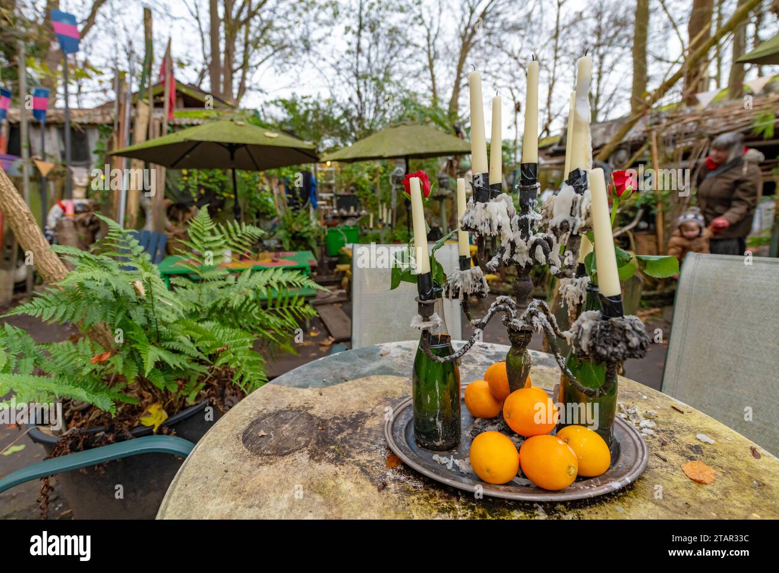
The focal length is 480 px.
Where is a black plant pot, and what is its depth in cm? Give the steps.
Pixel: (129, 473)
Edges: (68, 503), (220, 415)
Apparent size = sqrt((220 - 68)^2 + (503 - 415)^2) = 176 px
Real size: about 44.7 cm
Distance = focal length * real size / apparent size = 480 * 44.7 / 176 = 121.9 cm
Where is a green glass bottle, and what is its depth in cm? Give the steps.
Pixel: (587, 379)
Edges: (587, 285), (609, 446)
Apparent size = sqrt((609 - 587)^2 + (446 - 285)^2) = 162 px
Real size: about 27.4 cm
Distance = focal length * real size / apparent size = 480 * 27.4 / 162 = 81.2 cm
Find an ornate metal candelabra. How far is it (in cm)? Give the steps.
Pixel: (524, 255)
Edges: (475, 175), (601, 395)
Apparent size = sqrt((601 - 475)^2 + (395 - 175)^2) = 254 px
Real size: about 38.0 cm
Distance = focal length * real size / apparent size = 480 * 38.0 / 254 = 71.8 cm
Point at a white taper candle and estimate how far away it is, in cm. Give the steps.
Pixel: (603, 236)
Edges: (595, 169), (609, 295)
Apparent size = sqrt((609 - 595)^2 + (295 - 169)^2) = 127 px
Real size: about 15.5 cm
Distance = focal length * real size / apparent size = 480 * 15.5 / 127 = 58.6 cm
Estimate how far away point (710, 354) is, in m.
1.211
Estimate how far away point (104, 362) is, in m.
1.300
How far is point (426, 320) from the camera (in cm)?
76.7
